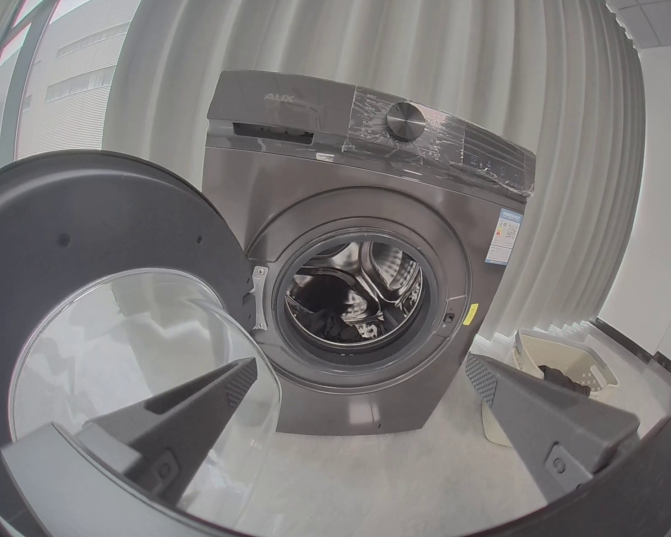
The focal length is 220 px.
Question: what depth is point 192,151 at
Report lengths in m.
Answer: 0.650 m.

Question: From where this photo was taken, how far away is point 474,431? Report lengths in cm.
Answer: 60.2 cm.

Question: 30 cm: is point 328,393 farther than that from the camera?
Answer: Yes.

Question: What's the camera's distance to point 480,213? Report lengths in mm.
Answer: 338 mm.

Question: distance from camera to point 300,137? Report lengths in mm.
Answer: 283 mm.

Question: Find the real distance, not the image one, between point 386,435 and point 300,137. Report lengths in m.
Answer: 0.808 m.

